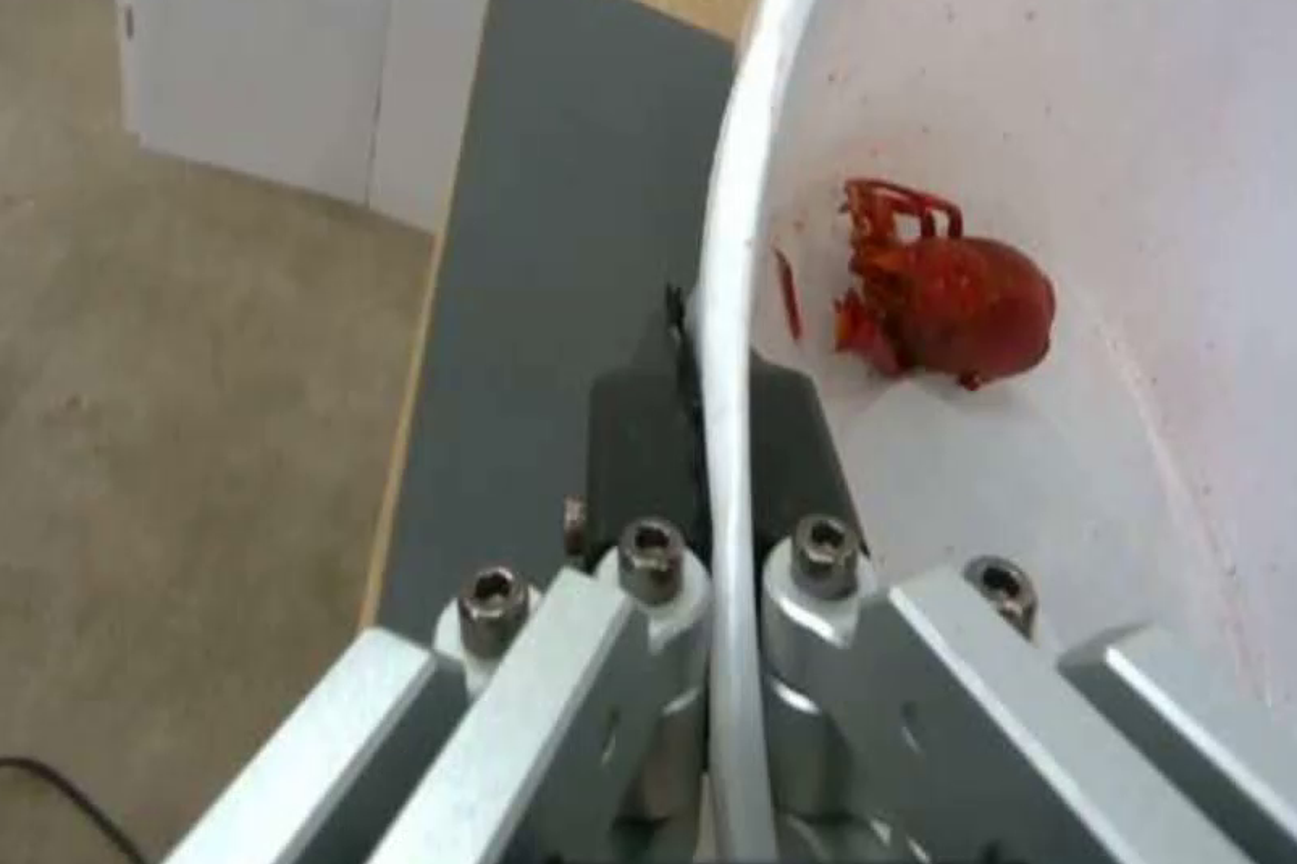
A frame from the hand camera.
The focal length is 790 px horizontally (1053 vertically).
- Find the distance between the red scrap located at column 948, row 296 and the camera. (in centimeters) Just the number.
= 19.1
